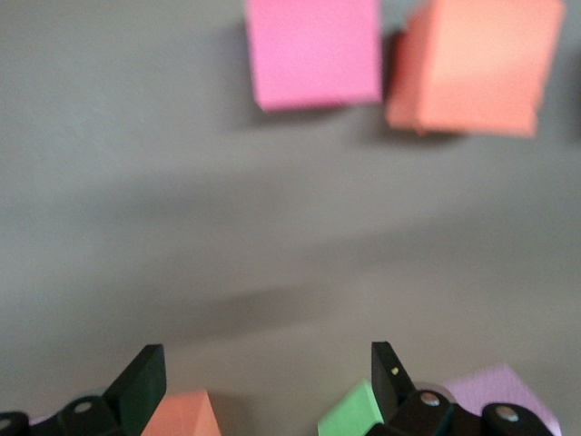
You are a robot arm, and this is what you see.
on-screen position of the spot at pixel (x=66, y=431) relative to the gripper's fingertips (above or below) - Below.
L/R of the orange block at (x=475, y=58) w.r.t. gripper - Right.
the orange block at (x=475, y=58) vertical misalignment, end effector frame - 0.14 meters up.
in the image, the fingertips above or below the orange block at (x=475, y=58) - Below.
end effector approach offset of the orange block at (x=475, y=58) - 0.02 meters.
